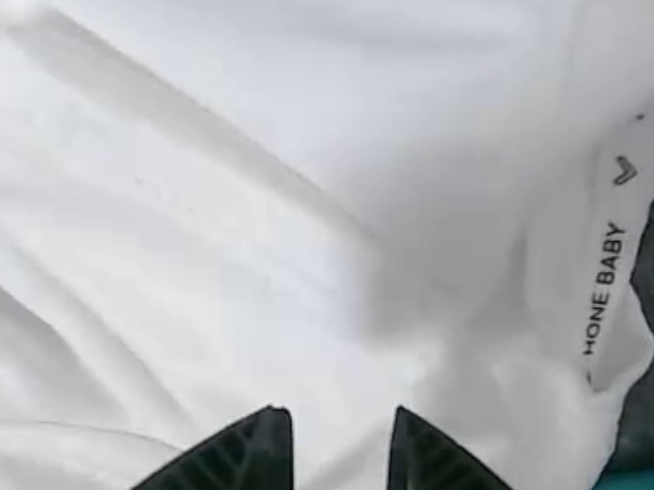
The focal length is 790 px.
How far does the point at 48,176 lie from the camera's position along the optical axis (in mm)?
153

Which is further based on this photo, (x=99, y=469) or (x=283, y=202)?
(x=99, y=469)

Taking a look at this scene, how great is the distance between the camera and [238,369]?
0.17 metres

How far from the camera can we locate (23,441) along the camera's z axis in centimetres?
17.8

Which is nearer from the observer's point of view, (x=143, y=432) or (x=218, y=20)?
(x=218, y=20)

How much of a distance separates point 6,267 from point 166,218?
3.7cm

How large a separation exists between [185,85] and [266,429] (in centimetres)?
6.4

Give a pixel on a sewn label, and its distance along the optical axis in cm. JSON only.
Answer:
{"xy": [612, 260], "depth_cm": 15.2}

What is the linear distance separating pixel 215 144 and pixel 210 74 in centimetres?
1.2

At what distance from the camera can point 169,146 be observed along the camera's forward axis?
14.7 centimetres

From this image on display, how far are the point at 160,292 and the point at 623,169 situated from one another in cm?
9.3

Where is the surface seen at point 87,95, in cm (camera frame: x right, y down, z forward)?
(-4.3, -2.6, 14.5)

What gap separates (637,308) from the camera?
6.21 inches

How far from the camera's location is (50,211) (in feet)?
0.51

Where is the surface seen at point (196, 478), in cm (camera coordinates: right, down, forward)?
(-1.8, 3.2, 10.7)

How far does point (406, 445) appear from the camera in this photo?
0.387 ft

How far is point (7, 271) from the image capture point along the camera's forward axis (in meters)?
0.16

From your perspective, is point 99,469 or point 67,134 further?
point 99,469
